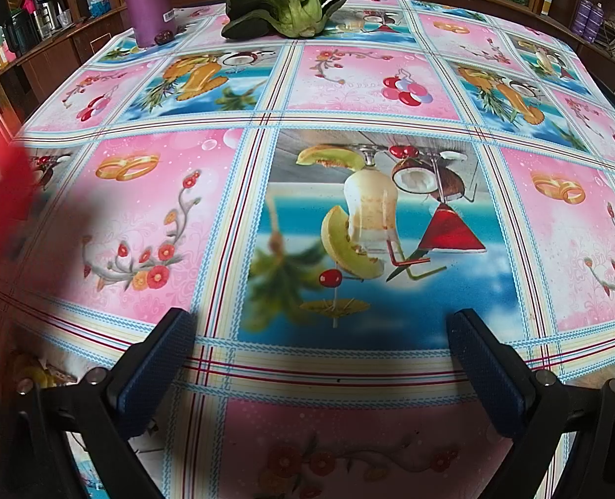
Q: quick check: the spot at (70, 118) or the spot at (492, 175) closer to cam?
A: spot at (492, 175)
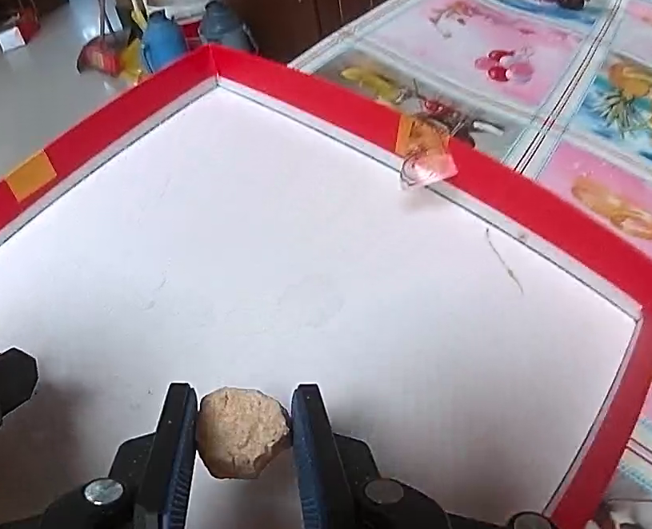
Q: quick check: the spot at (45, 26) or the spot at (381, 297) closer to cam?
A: spot at (381, 297)
